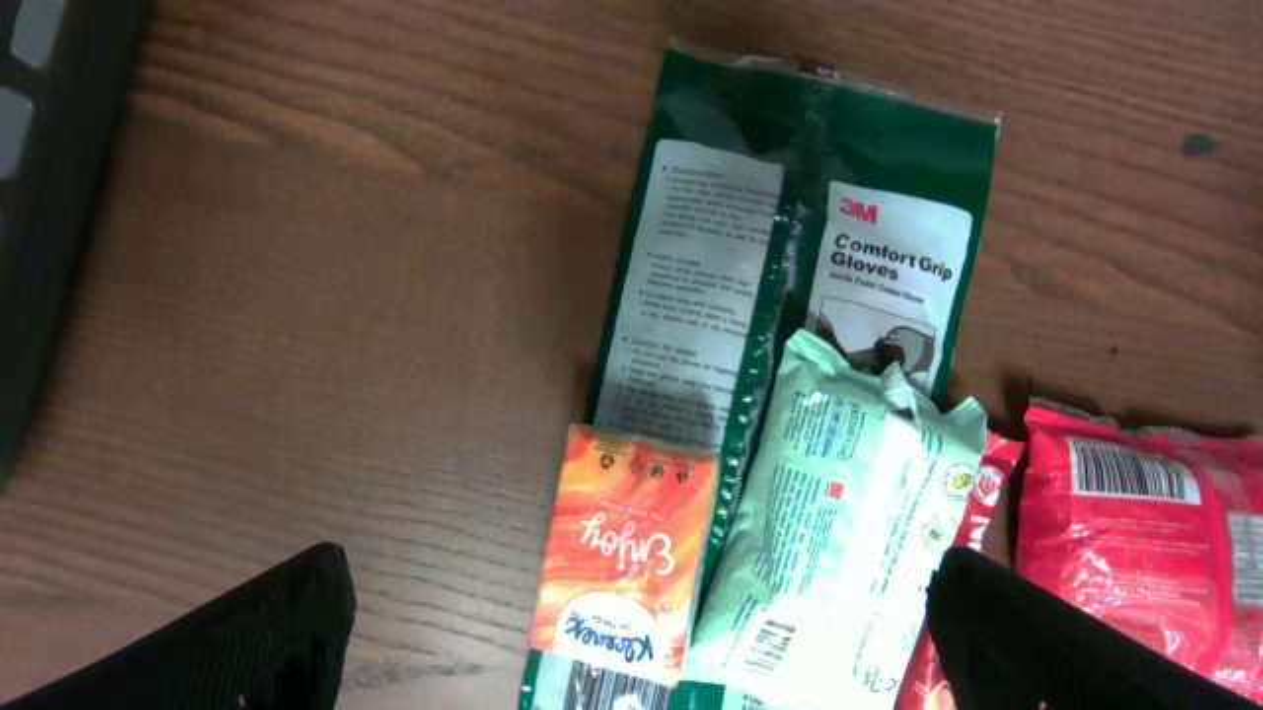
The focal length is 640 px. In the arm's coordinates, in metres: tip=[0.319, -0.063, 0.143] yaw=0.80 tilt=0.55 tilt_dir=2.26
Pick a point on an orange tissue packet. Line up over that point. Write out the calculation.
Orange tissue packet: pixel (620, 578)
Spot straight below the gripper: (608, 492)
Error right in the image ≈ 0.005 m
Error up in the image ≈ -0.026 m
Image right, in the arm's axes = (cos(yaw), sin(yaw)) = (cos(0.80), sin(0.80)) = (0.697, 0.717)
Image up, in the arm's axes = (-sin(yaw), cos(yaw)) = (-0.717, 0.697)
Move = error right × image right + error up × image up = 0.005 × (0.697, 0.717) + (-0.026) × (-0.717, 0.697) = (0.022, -0.015) m
Target = tip + move = (0.319, -0.063) + (0.022, -0.015) = (0.341, -0.078) m
Distance to move = √(0.022² + (-0.015)²) = 0.027 m
Lined up to begin with (within 0.02 m)? 0.027 ≥ 0.02, so no
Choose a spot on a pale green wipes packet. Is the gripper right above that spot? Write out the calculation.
Pale green wipes packet: pixel (865, 462)
Spot straight below the gripper: (608, 492)
Error right in the image ≈ 0.086 m
Error up in the image ≈ 0.010 m
Image right, in the arm's axes = (cos(yaw), sin(yaw)) = (cos(0.80), sin(0.80)) = (0.697, 0.717)
Image up, in the arm's axes = (-sin(yaw), cos(yaw)) = (-0.717, 0.697)
Move = error right × image right + error up × image up = 0.086 × (0.697, 0.717) + 0.010 × (-0.717, 0.697) = (0.053, 0.069) m
Target = tip + move = (0.319, -0.063) + (0.053, 0.069) = (0.372, 0.006) m
Distance to move = √(0.053² + 0.069²) = 0.087 m
Lined up (within 0.02 m)? 0.087 ≥ 0.02, so no
